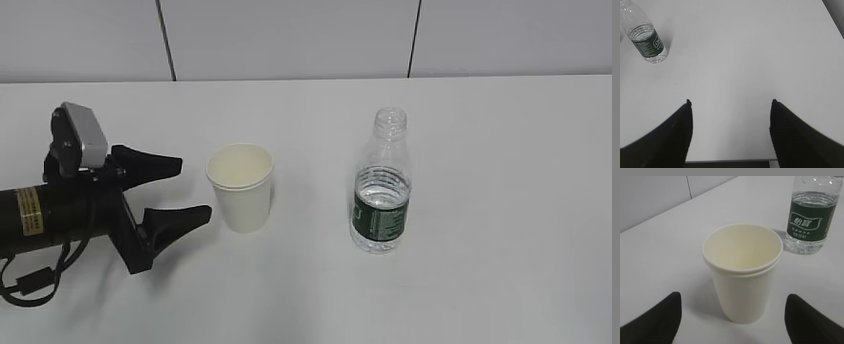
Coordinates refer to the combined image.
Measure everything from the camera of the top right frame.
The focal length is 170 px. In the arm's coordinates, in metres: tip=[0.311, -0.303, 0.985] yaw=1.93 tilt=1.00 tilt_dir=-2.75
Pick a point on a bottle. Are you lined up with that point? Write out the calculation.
Bottle: pixel (644, 37)
Where the gripper would land if lowered vertically: (736, 159)
Error right in the image ≈ -0.197 m
Error up in the image ≈ 0.246 m
Image right, in the arm's axes = (cos(yaw), sin(yaw)) = (cos(1.93), sin(1.93)) = (-0.352, 0.936)
Image up, in the arm's axes = (-sin(yaw), cos(yaw)) = (-0.936, -0.352)
Move = error right × image right + error up × image up = -0.197 × (-0.352, 0.936) + 0.246 × (-0.936, -0.352) = (-0.161, -0.271) m
New position = tip + move = (0.311, -0.303) + (-0.161, -0.271) = (0.150, -0.574) m
Distance to move = √((-0.161)² + (-0.271)²) = 0.315 m
Lined up (within 0.02 m)? 0.315 ≥ 0.02, so no
